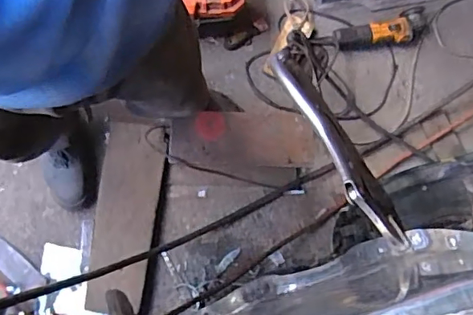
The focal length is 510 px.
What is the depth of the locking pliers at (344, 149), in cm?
45.0
